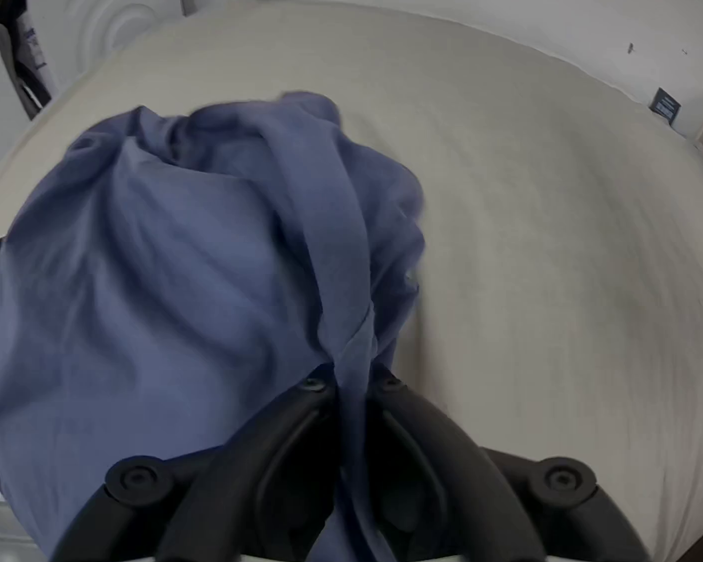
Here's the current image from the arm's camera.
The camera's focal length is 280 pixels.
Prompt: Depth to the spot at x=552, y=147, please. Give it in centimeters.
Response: around 23.3 centimeters

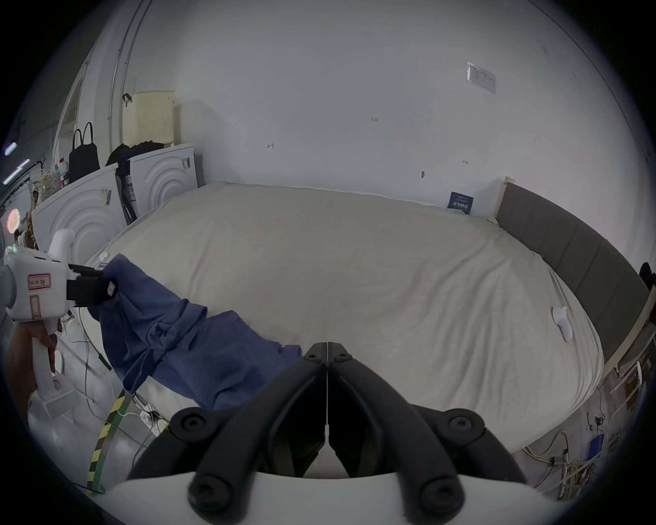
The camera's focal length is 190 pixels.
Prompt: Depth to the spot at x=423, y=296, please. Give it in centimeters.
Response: around 38.9 centimeters

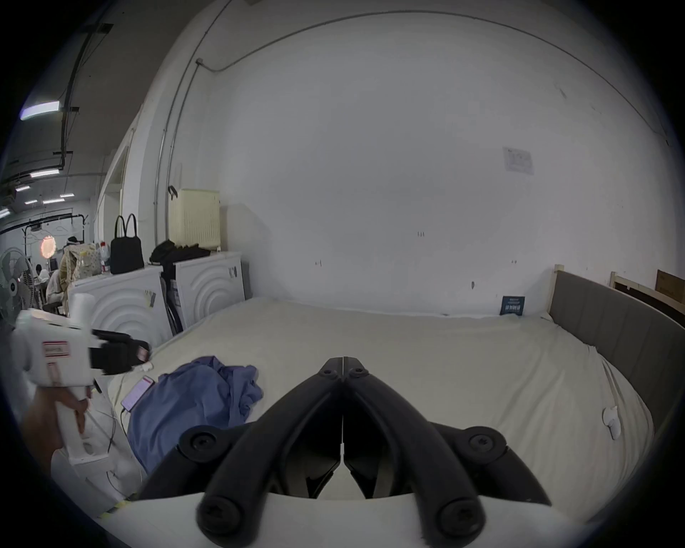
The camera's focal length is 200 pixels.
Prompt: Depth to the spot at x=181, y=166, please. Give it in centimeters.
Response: around 142.3 centimeters

